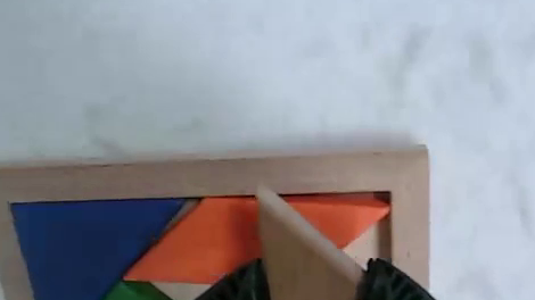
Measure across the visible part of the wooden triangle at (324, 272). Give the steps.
True size ~ 2.3 cm
Opposite edges: (268, 277), (362, 270)
Size in the image = sqrt((362 - 268)**2 + (277 - 270)**2) = 94 px
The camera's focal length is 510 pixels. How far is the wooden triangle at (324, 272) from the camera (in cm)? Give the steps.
Distance = focal length * true size / size in the image = 510 * 2.3 / 94 = 12.5 cm
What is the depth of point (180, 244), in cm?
13.4
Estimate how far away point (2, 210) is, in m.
0.14
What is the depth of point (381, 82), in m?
0.12
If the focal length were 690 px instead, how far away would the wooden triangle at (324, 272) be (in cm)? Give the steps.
Distance = focal length * true size / size in the image = 690 * 2.3 / 94 = 16.9 cm
